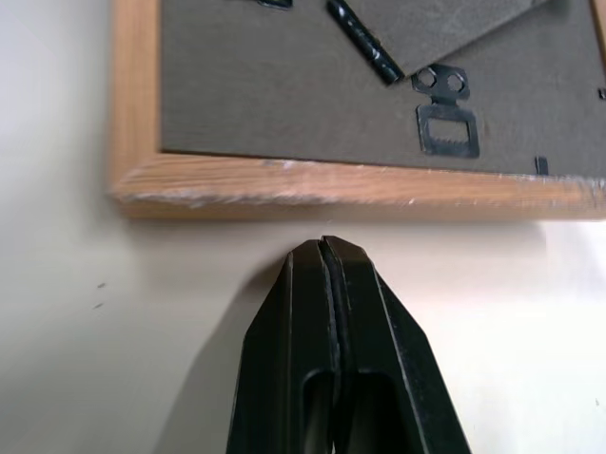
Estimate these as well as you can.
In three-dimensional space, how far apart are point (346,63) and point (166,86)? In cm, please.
4.4
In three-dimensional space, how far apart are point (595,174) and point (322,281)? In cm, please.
9.8
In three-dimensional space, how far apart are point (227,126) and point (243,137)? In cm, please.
0.4
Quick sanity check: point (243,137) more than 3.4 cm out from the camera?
yes
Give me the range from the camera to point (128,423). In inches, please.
3.1
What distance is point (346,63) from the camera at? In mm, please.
94
